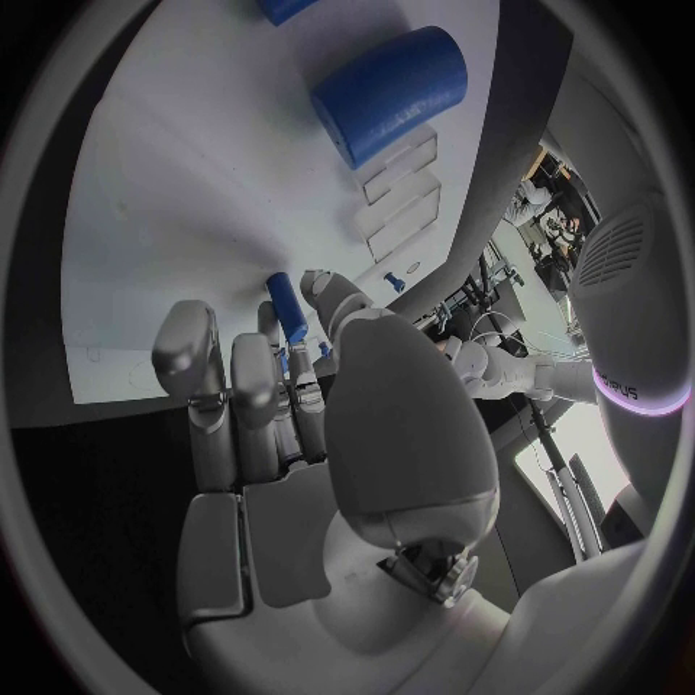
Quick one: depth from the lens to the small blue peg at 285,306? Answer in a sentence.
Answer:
From the lens, the small blue peg at 285,306 is about 12.1 cm away.
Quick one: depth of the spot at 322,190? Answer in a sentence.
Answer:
From the lens, the spot at 322,190 is about 10.2 cm away.
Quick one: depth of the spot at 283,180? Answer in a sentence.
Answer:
From the lens, the spot at 283,180 is about 8.4 cm away.
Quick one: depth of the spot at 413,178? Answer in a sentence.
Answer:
From the lens, the spot at 413,178 is about 10.8 cm away.
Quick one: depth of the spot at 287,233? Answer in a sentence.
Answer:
From the lens, the spot at 287,233 is about 11.1 cm away.
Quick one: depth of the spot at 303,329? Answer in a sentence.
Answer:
From the lens, the spot at 303,329 is about 12.1 cm away.
